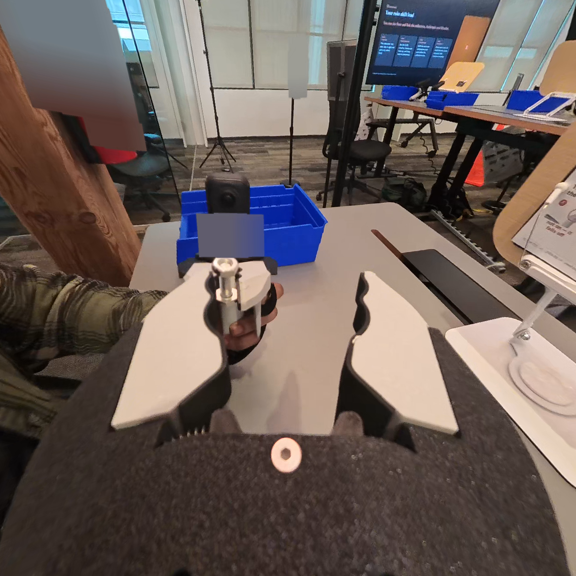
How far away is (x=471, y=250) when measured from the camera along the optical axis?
1996mm

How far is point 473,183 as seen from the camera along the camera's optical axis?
121.52 inches

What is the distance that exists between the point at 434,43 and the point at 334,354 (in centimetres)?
483.4

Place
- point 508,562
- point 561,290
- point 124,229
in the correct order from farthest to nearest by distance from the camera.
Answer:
point 124,229 → point 561,290 → point 508,562

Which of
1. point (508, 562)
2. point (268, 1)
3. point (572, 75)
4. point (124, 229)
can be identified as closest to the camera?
point (508, 562)

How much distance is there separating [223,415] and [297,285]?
43.4 centimetres

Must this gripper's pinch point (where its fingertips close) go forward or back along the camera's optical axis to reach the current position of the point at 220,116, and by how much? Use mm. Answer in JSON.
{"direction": "forward", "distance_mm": 4076}

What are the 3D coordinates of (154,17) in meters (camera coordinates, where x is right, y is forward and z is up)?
(-1.771, 3.195, 3.571)

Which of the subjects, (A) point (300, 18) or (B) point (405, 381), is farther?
(A) point (300, 18)

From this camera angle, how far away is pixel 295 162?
143.17 inches

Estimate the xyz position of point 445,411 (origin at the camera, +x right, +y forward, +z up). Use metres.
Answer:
(0.040, 0.061, -0.031)

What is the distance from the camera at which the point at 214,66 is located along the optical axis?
3833mm

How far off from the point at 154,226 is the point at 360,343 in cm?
70.5

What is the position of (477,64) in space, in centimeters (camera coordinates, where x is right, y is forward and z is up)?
(155.3, 197.8, 182.6)

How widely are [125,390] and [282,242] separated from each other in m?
0.430

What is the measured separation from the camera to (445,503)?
4.3cm

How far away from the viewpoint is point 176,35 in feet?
10.972

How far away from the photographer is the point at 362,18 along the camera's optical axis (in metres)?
0.903

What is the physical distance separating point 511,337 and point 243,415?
17.59 inches

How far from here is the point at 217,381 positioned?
69 mm

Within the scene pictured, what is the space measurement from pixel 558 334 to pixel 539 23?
7793mm

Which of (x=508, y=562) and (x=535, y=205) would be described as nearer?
(x=508, y=562)

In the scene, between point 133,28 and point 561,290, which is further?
point 133,28

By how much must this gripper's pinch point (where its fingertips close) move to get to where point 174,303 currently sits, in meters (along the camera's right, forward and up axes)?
(-0.046, -0.047, -0.015)

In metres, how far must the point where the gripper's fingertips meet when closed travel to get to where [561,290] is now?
0.323

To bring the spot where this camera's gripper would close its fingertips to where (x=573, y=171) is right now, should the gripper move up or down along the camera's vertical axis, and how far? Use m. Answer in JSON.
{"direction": "up", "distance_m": 0.119}

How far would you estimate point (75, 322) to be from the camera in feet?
1.068
